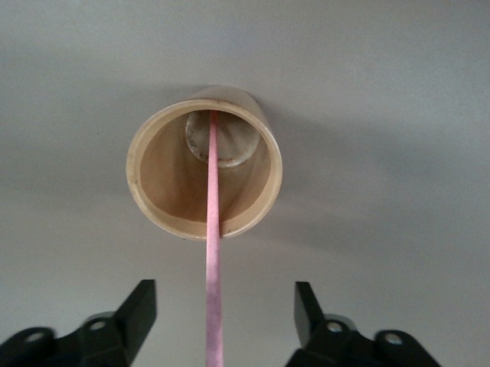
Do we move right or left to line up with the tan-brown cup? Left
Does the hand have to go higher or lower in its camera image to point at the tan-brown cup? Up
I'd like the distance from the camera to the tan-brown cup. 20.0 centimeters
